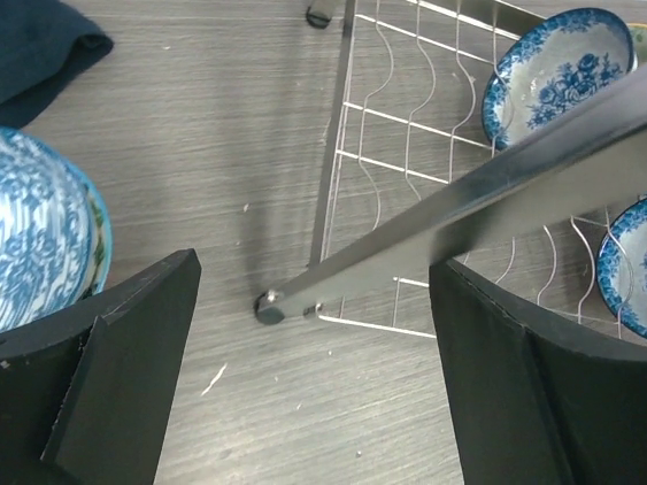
Along the gripper's pointing direction, the blue floral bowl at pixel (578, 51) lies ahead of the fingertips by 23 cm.
To center on the blue floral bowl at pixel (578, 51), the arm must translate right.
